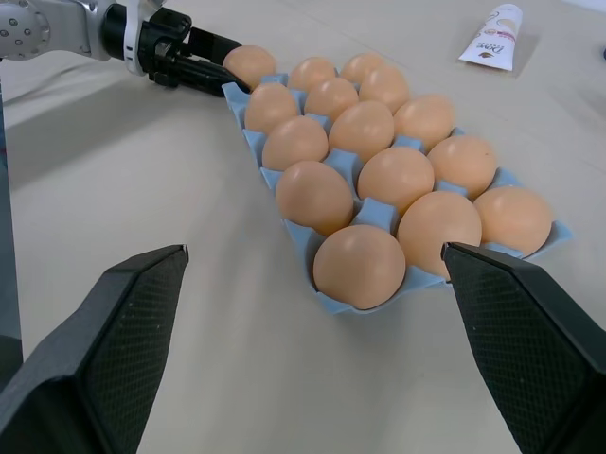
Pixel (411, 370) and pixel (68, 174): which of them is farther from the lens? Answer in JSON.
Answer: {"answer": "pixel (68, 174)"}
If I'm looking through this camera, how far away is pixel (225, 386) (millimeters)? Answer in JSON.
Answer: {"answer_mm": 175}
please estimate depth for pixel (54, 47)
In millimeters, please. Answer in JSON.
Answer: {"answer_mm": 325}
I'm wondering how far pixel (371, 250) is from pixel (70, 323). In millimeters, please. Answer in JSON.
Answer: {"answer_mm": 130}
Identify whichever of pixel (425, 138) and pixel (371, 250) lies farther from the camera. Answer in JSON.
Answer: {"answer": "pixel (425, 138)"}
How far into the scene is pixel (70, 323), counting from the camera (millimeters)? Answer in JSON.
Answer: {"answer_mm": 61}
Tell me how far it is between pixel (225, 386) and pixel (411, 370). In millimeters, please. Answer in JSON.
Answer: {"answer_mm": 89}
